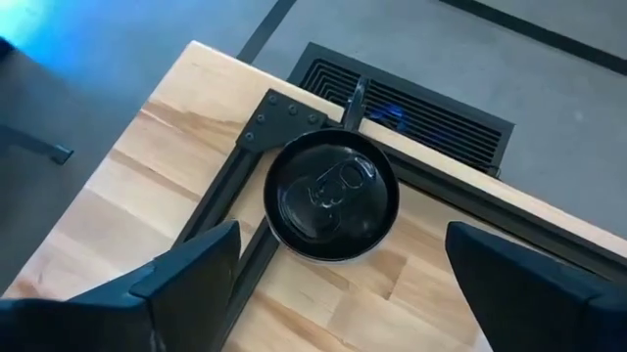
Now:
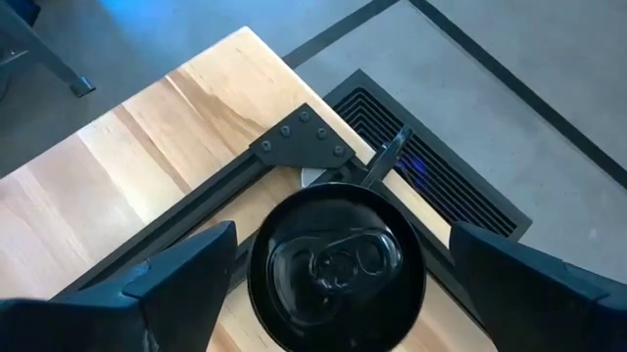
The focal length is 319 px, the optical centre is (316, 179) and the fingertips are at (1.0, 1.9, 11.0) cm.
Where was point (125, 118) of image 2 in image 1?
[121, 158]
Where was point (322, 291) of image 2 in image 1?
[326, 211]
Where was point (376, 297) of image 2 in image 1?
[365, 201]
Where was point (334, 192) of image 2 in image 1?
[311, 141]
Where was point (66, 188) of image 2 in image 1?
[96, 234]
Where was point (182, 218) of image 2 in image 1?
[203, 221]
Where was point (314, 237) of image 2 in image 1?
[306, 177]
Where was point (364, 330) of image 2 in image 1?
[365, 226]
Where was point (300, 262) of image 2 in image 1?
[303, 200]
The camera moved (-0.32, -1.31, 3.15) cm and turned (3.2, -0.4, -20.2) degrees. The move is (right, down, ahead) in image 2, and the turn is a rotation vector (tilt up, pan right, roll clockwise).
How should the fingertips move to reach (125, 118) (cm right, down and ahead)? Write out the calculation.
In image 1: (121, 158)
Lens distortion: small
Corrected for the turn = (121, 158) rotated by (-3.2, 0.4, 20.2) degrees = (141, 111)
Shift in x = 141 − 125 = 16 px
Pixels from centre = 141 − 316 = -175 px
Depth = (focal length × move right − pixels from centre × move ahead) / shift = (319 × (-0.32) − (-175) × 3.15) / 16 = (-102.08 − (-551.25)) / 16 = 449.17 / 16 = 28.1 cm
Right of the camera ≈ -17.0 cm
Down from the camera ≈ -5.4 cm
From the fingertips = (right, down, depth) − fingertips = (-17.0, -5.4, 28.1) − (1.0, 1.9, 11.0) = (-18.0, -7.3, 17.1) cm
Between the fingers? no
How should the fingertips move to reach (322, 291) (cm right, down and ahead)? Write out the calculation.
In image 1: (326, 211)
Lens distortion: small
Corrected for the turn = (326, 211) rotated by (-3.2, 0.4, 20.2) degrees = (313, 231)
Shift in y = 231 − 291 = -60 px
Pixels from centre = 231 − 179 = 52 px
Depth = (focal length × move down − pixels from centre × move ahead) / shift = (319 × (-1.31) − 52 × 3.15) / (-60) = (-417.89 − 163.8) / (-60) = -581.69 / (-60) = 9.7 cm
Right of the camera = (x − centre x) × depth / focal length = (322 − 316) × 9.7 / 319 = 0.2 cm
Down from the camera = (y − centre y) × depth / focal length = (291 − 179) × 9.7 / 319 = 3.4 cm
From the fingertips = (right, down, depth) − fingertips = (0.2, 3.4, 9.7) − (1.0, 1.9, 11.0) = (-0.8, 1.5, -1.3) cm
Between the fingers? maybe
